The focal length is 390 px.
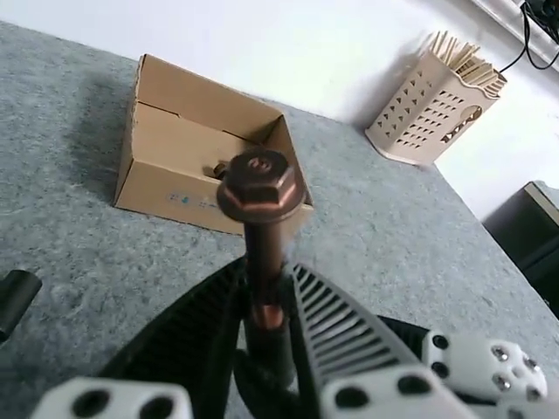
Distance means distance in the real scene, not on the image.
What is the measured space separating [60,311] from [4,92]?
19.7 cm

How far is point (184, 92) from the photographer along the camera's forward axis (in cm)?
38.7

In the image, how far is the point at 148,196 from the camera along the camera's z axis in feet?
0.948

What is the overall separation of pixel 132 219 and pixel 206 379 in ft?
0.746

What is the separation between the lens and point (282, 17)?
0.469 metres

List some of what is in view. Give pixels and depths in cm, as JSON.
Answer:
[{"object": "beige perforated holder", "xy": [437, 108], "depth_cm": 57.9}]

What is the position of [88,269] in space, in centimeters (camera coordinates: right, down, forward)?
(-11.8, 3.8, 24.6)

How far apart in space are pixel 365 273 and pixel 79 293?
0.849 ft

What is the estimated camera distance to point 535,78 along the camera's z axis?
68.2 cm

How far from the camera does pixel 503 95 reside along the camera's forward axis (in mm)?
690

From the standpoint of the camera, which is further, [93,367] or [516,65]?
[516,65]

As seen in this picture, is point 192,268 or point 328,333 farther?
point 192,268

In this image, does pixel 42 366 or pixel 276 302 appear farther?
pixel 42 366

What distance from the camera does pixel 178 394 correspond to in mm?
74

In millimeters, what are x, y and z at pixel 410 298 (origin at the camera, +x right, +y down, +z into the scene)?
(133, 92, 401)

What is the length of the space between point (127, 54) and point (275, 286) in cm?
40.7

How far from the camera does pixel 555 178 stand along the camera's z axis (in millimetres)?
999

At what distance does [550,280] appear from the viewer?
3.492ft
